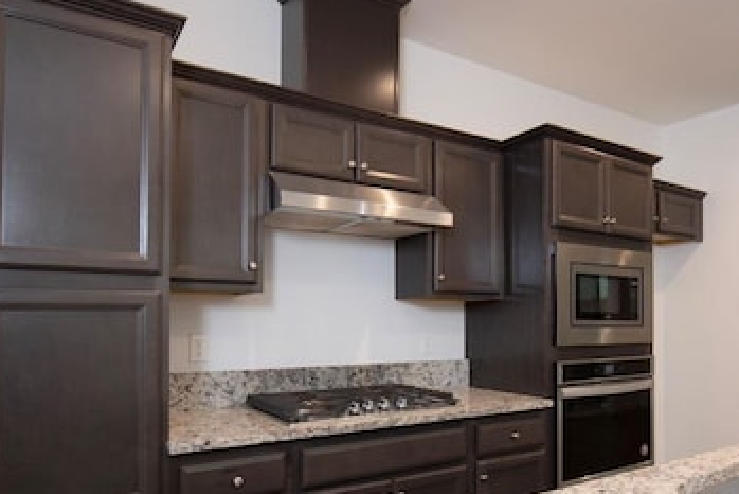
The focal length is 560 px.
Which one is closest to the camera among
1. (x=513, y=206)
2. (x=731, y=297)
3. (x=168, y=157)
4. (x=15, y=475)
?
(x=15, y=475)

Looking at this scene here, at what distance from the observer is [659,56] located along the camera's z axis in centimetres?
305

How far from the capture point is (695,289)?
3.62 m

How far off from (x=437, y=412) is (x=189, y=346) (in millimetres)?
1049

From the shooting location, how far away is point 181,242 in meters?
2.07

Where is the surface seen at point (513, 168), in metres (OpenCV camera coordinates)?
(0.75, -0.39, 2.88)

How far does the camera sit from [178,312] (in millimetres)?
2363

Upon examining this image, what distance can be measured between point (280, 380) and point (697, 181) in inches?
123

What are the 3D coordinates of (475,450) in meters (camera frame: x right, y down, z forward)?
(0.45, 0.85, 2.21)

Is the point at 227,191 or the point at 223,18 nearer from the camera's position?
the point at 227,191

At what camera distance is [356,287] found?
278cm

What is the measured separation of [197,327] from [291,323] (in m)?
0.41

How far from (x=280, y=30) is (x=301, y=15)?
218mm

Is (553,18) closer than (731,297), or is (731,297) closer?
(553,18)

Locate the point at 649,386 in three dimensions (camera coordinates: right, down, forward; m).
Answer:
(1.57, 0.78, 2.89)

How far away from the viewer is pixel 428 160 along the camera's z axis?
2635 millimetres

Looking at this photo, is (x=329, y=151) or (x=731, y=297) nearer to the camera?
(x=329, y=151)

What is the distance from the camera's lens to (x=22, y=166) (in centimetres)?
166

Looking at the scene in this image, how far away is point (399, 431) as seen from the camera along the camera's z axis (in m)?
2.05

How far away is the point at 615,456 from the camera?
268 cm

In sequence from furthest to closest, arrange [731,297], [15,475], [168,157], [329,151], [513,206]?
[731,297]
[513,206]
[329,151]
[168,157]
[15,475]

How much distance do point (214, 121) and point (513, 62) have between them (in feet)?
6.09

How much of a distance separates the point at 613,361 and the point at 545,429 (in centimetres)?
63
